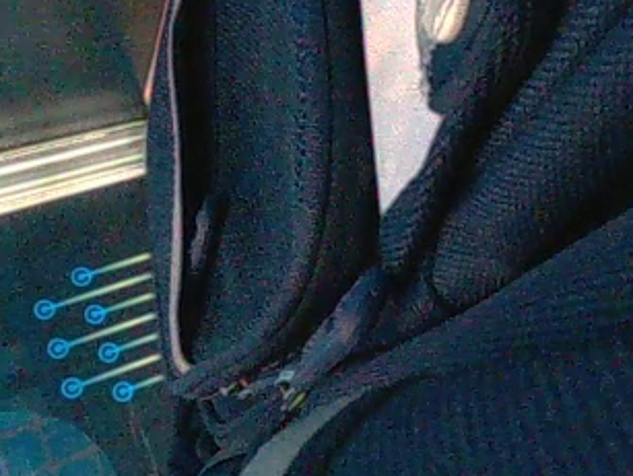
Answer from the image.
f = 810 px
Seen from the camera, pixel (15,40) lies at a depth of 558 millimeters.
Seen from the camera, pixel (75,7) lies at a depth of 548 millimeters.
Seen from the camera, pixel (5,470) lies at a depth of 658 millimeters.
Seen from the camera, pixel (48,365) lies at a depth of 692 millimeters.
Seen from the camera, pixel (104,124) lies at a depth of 732 millimeters.
